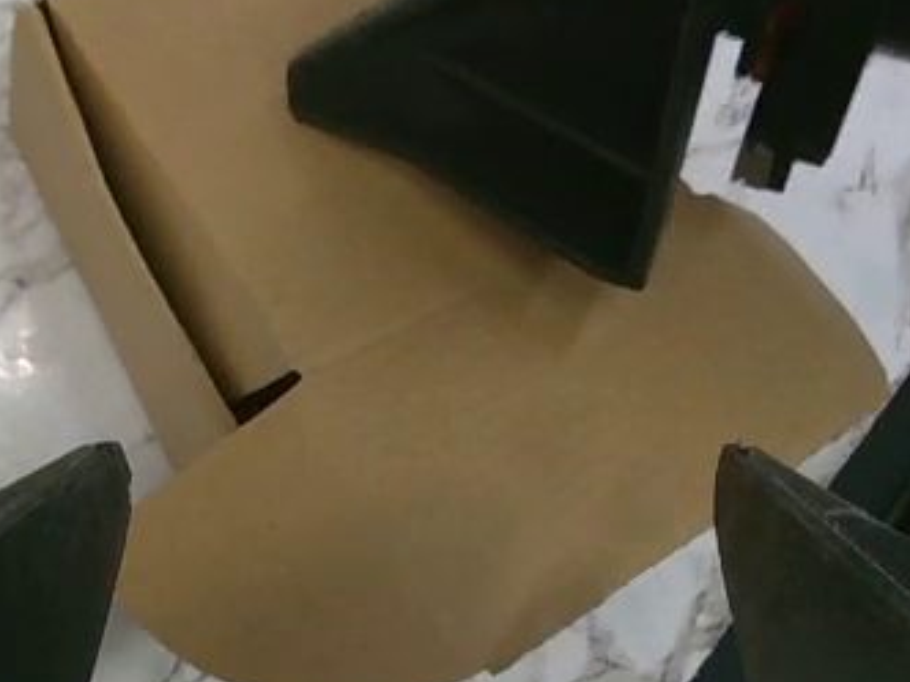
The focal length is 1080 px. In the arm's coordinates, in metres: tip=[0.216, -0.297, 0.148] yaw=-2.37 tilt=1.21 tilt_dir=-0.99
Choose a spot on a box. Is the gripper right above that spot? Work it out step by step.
Box: pixel (434, 434)
Going straight down, the gripper lands at: (335, 501)
Error right in the picture: about 0.017 m
Error up in the picture: about 0.013 m
Picture right, in the arm's axes = (cos(yaw), sin(yaw)) = (cos(-2.37), sin(-2.37)) = (-0.717, -0.697)
Picture up, in the arm's axes = (-sin(yaw), cos(yaw)) = (0.697, -0.717)
Move = error right * picture right + error up * picture up = 0.017 * (-0.717, -0.697) + 0.013 * (0.697, -0.717) = (-0.003, -0.021) m
Goal = tip + move = (0.216, -0.297) + (-0.003, -0.021) = (0.213, -0.318) m
Distance to move = sqrt((-0.003)^2 + (-0.021)^2) = 0.021 m
Lined up (within 0.02 m)? 0.021 >= 0.02, so no
